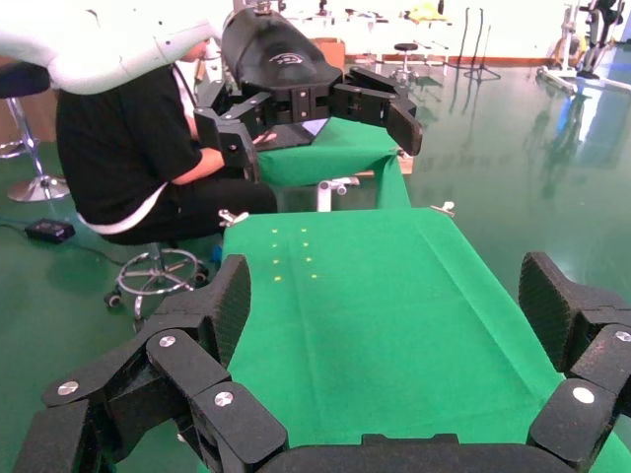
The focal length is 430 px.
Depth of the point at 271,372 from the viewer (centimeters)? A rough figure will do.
69 centimeters
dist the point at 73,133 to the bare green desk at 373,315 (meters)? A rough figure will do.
0.87 meters
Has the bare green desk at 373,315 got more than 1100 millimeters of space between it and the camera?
no
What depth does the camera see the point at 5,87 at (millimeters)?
2251 millimeters
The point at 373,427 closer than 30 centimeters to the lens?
no
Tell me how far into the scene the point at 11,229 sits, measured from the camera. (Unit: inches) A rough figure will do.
84 inches
